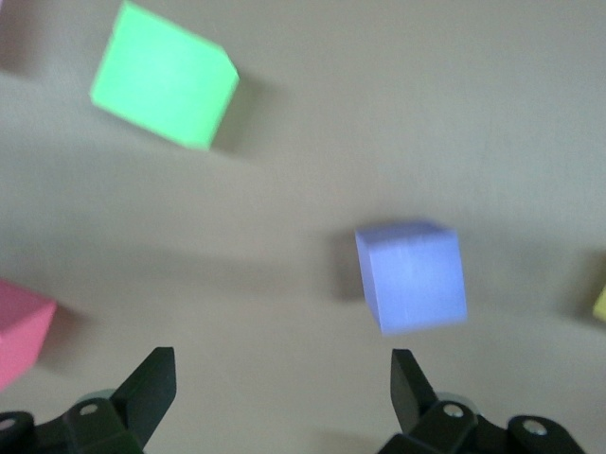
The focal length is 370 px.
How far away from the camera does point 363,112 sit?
10.93 inches

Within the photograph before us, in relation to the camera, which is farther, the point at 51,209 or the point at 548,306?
the point at 548,306

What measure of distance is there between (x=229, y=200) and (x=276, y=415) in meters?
0.195

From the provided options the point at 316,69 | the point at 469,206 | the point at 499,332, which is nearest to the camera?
the point at 316,69

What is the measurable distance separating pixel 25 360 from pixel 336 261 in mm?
262

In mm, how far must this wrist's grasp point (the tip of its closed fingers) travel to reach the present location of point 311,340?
151

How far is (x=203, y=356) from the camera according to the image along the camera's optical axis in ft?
1.026

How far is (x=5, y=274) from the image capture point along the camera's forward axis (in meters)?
0.296

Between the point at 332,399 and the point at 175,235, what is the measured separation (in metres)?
0.196

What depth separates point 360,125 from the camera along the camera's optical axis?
279mm

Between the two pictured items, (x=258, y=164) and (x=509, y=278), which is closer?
(x=258, y=164)

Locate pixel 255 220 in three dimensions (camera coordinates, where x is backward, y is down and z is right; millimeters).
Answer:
(-292, -8, -40)

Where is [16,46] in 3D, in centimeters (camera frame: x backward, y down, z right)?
(-26.5, -13.4, -21.0)

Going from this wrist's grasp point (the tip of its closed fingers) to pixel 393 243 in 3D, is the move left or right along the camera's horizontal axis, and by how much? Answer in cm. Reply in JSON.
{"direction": "right", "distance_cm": 6.6}

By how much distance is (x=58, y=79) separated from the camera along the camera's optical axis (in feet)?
0.885

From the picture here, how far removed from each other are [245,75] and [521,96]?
0.209m

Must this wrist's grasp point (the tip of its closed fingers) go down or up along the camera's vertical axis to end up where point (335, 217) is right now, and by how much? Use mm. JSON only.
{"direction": "up", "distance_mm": 73}

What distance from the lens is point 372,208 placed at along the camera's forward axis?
0.291 meters

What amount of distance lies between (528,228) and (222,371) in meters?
0.282

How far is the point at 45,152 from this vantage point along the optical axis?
279 mm

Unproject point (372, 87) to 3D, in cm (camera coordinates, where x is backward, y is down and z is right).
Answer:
(-27.4, -10.8, 5.0)

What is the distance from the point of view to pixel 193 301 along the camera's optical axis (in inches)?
11.94

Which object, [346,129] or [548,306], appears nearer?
[346,129]

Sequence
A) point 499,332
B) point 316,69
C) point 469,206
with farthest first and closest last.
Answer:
1. point 499,332
2. point 469,206
3. point 316,69

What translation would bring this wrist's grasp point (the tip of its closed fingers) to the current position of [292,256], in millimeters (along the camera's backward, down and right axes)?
(-133, -41, -1)

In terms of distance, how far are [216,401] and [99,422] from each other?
9.60 inches

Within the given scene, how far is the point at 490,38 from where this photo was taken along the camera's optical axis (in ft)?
0.883
